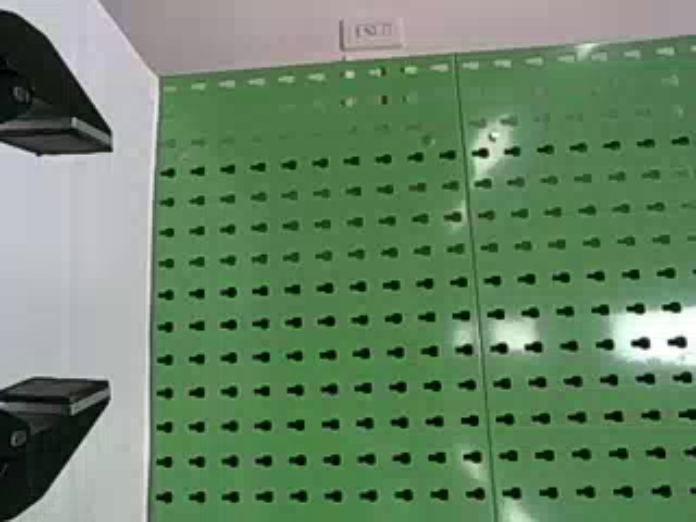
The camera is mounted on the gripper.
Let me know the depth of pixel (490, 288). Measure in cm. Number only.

66

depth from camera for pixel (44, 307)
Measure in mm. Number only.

437

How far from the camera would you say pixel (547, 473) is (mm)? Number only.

616

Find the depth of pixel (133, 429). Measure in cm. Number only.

59

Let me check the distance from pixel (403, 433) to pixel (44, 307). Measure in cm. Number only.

45

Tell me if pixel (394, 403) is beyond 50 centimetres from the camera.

Yes.

